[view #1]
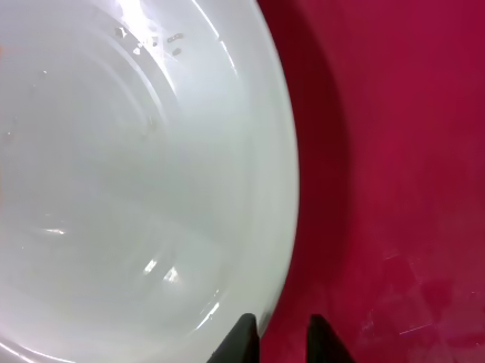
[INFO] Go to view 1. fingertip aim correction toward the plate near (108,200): Left: 6 cm, then up: 2 cm
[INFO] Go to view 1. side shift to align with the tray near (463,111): Right: 5 cm
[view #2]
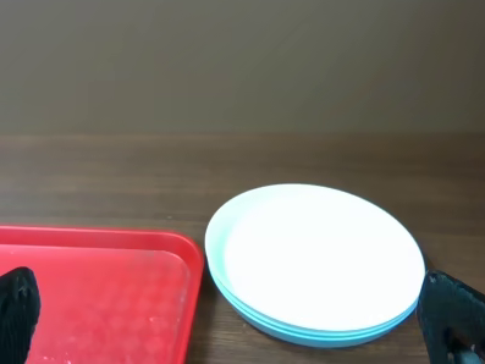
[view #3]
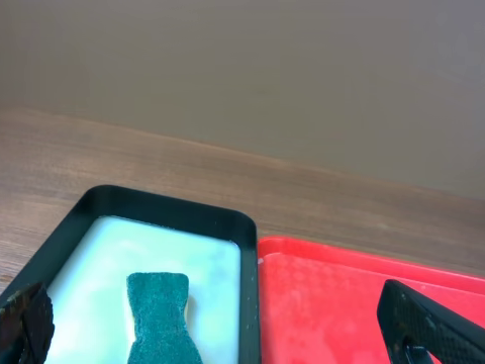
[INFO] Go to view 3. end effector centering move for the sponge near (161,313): Left: 4 cm, then down: 13 cm
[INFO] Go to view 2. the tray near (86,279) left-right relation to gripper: Left
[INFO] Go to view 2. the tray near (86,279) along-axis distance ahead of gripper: 20 cm
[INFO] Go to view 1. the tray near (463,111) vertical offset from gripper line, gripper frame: Up: 5 cm
